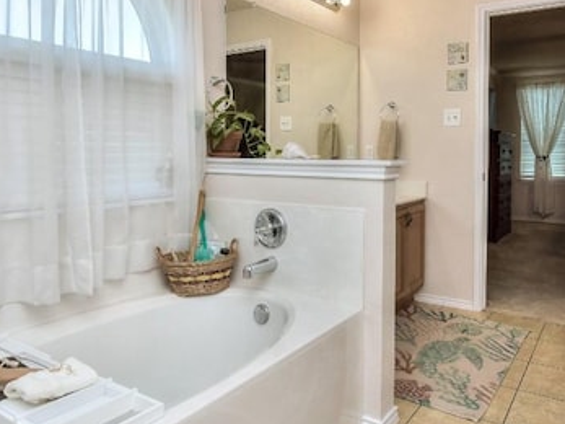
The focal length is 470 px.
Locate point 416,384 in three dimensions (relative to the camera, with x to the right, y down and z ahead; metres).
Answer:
(0.63, 0.78, 2.20)

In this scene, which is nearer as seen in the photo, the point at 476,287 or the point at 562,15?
the point at 476,287

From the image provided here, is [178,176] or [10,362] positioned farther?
[178,176]

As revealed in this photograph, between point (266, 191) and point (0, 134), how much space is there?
96 centimetres

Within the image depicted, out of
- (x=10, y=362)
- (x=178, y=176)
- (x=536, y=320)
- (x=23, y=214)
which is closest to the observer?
(x=10, y=362)

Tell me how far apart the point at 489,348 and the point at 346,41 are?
2.24 metres

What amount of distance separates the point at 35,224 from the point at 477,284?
2.61 meters

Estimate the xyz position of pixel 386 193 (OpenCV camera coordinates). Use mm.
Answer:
(392, -73, 1707)

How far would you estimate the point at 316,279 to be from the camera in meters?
1.92

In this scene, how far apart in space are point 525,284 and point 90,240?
129 inches

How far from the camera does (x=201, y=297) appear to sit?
206cm

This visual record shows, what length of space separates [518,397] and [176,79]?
2.03 m

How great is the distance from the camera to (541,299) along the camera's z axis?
10.8ft

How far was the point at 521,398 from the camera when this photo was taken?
203 centimetres

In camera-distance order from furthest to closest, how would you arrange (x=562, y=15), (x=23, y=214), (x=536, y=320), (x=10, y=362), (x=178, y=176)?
(x=562, y=15) > (x=536, y=320) > (x=178, y=176) > (x=23, y=214) > (x=10, y=362)

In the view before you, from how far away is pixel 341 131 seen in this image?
330 cm

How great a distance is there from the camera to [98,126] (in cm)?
177

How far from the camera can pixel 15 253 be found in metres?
1.65

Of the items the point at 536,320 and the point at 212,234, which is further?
the point at 536,320

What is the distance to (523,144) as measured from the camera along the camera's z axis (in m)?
6.59

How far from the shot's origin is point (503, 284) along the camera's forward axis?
12.1 ft

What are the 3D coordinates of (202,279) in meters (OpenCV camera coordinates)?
(-0.32, 0.27, 2.03)

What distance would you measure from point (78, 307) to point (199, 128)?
0.86 m
